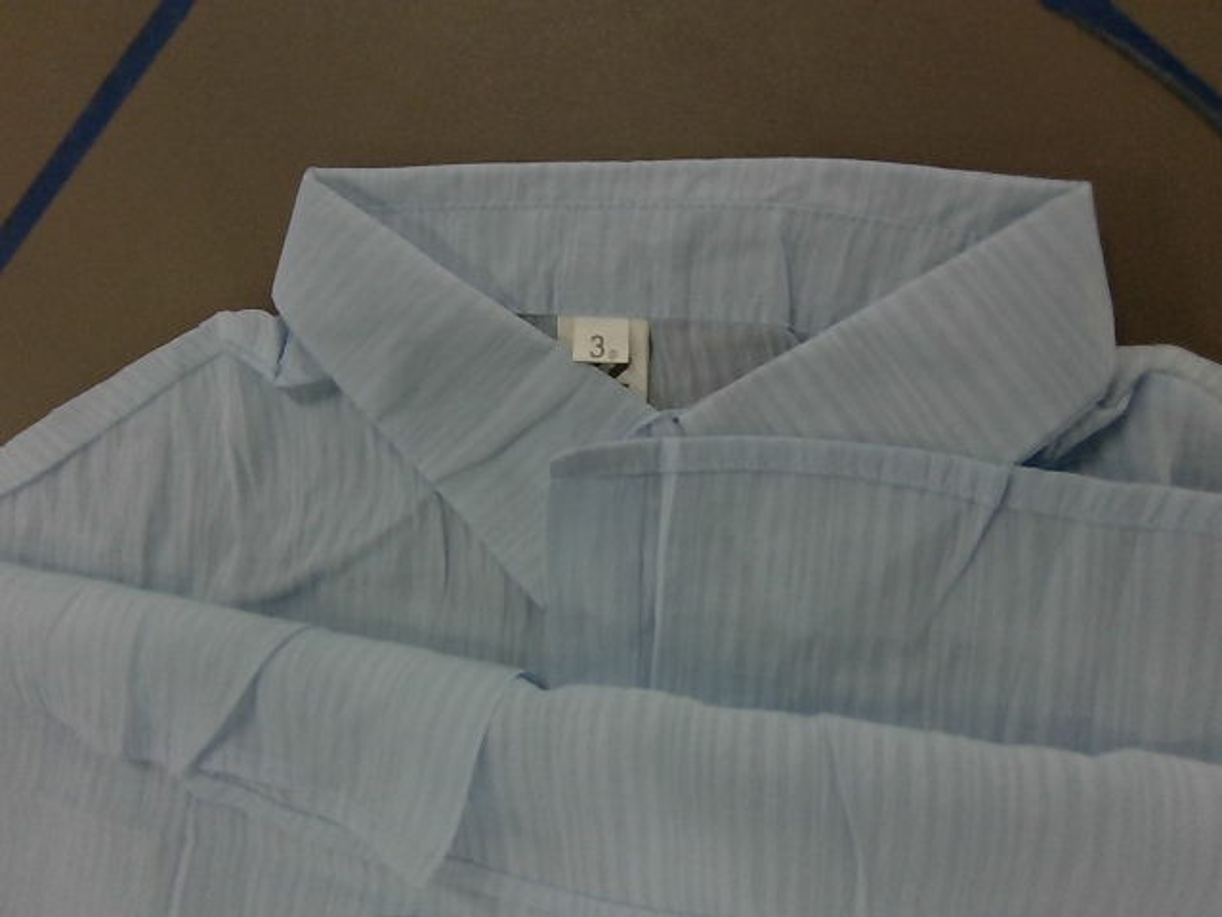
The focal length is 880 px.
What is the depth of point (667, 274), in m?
0.231
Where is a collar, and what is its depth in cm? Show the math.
Location: (944, 300)
Endpoints: (338, 385), (1109, 370)
Span in the image = sqrt((1109 - 338)^2 + (385 - 370)^2) = 771 px
Real span ≈ 20.1 cm
Distance from the camera = focal length * real span / span in the image = 880 * 20.1 / 771 = 22.9 cm
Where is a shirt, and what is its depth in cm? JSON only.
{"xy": [401, 616], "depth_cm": 25.3}
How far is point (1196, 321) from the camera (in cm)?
20.2
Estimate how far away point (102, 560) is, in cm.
27.9
